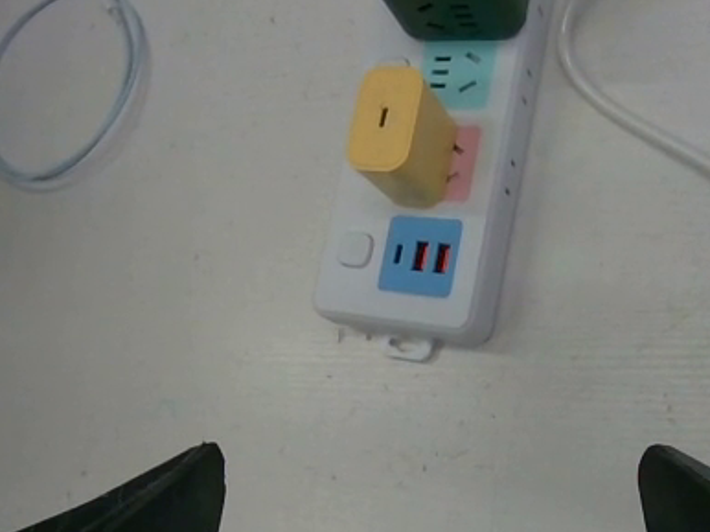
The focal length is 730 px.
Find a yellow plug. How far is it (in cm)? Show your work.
Position in the image: (400, 133)
Edges: (390, 198), (416, 69)
Size in pixels = √((416 − 390)² + (198 − 69)²) = 132 px
Actual size ≈ 5.0 cm
Depth = focal length × actual size / size in pixels = 730 × 5.0 / 132 = 27.7 cm
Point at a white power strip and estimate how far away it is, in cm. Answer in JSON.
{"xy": [383, 282], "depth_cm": 31.2}
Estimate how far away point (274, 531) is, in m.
0.347
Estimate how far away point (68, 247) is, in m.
0.421
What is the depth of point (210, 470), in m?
0.141
